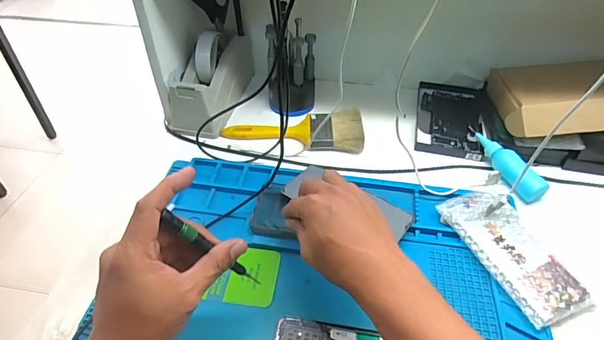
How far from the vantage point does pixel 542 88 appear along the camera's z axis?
0.558m

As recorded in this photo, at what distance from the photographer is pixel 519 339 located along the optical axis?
40.3cm

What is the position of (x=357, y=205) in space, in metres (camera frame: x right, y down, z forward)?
(0.053, 0.034, 0.380)

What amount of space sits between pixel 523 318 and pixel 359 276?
0.207 m

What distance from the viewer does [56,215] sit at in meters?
1.661

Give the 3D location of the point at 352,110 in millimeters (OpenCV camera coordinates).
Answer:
(82, -97, 647)

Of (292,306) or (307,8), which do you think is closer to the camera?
(292,306)

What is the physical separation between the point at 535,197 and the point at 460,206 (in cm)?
11.4

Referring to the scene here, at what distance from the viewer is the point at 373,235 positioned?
35.7 centimetres

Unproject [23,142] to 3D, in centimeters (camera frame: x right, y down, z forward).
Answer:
(-127.0, -12.7, 180.8)

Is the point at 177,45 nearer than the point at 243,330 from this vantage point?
No

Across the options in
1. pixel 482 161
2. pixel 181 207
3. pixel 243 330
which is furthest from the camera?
pixel 482 161

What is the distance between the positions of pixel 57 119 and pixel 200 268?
175.0cm

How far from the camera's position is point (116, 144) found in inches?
75.80

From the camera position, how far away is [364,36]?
0.700 metres

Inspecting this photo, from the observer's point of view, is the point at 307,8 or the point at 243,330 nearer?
the point at 243,330

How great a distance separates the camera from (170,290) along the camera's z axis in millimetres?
316

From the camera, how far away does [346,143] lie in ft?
1.970

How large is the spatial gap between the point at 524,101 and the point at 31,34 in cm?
176.2

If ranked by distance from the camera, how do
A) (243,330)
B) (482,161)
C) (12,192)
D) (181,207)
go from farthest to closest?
(12,192) > (482,161) > (181,207) > (243,330)

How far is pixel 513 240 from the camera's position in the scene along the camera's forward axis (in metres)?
0.471

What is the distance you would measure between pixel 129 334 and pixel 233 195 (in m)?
0.261

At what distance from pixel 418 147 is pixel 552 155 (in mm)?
194
